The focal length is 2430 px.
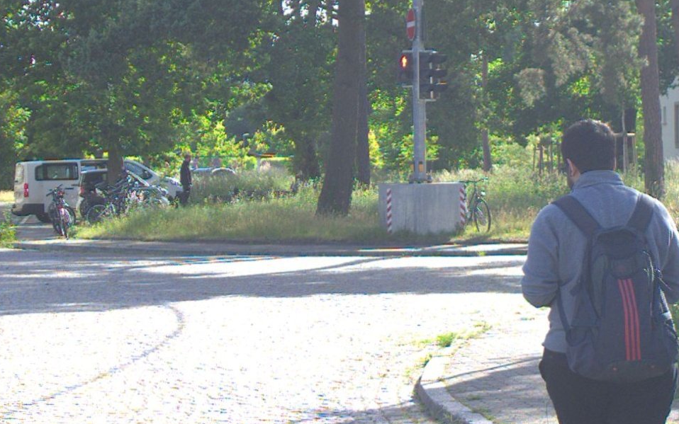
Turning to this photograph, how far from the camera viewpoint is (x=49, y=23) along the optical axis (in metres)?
62.9

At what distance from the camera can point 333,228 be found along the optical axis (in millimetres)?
45987

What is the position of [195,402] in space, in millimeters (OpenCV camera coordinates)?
(-954, 1253, 16029)

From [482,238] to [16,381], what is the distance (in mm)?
26432

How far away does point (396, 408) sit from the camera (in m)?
16.0

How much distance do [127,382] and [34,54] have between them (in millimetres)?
45809

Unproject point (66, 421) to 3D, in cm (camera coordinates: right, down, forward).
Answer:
(-167, 127, 1477)

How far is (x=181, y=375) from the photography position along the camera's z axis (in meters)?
18.0

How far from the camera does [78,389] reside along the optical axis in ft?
55.0

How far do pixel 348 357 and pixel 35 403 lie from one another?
475cm

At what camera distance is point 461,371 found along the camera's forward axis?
694 inches

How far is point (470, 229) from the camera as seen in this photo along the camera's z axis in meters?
44.0

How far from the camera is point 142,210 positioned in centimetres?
5639

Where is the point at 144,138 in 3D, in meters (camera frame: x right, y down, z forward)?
(-5.12, -1.92, 63.70)

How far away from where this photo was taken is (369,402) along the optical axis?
16371mm
